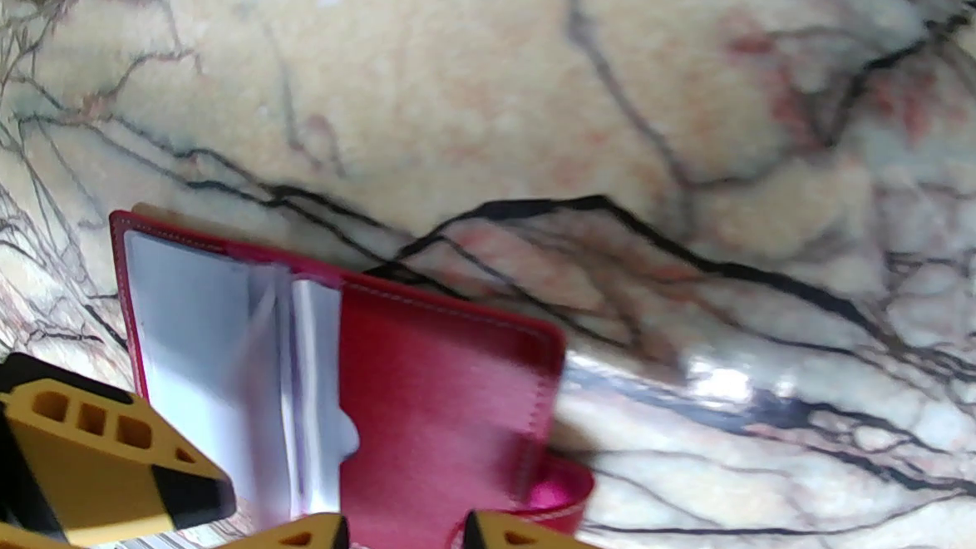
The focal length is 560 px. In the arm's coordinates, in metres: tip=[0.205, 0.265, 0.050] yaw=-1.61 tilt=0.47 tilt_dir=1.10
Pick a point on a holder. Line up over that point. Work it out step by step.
Holder: at (448, 408)
Where the gripper would land: (498, 374)
Gap right in the image ~ -0.011 m
Gap up in the image ~ -0.013 m
Image right, in the arm's axes = (cos(yaw), sin(yaw)) = (cos(-1.61), sin(-1.61)) = (-0.039, -0.999)
Image up, in the arm's axes = (-sin(yaw), cos(yaw)) = (0.999, -0.039)
Move = gap right * image right + gap up * image up = -0.011 * (-0.039, -0.999) + (-0.013) * (0.999, -0.039) = (-0.013, 0.011) m
Goal = tip + move = (0.205, 0.265) + (-0.013, 0.011) = (0.192, 0.276) m
Distance to move = sqrt((-0.013)**2 + 0.011**2) = 0.017 m
Lined up to begin with (within 0.02 m)? 0.017 < 0.02, so yes
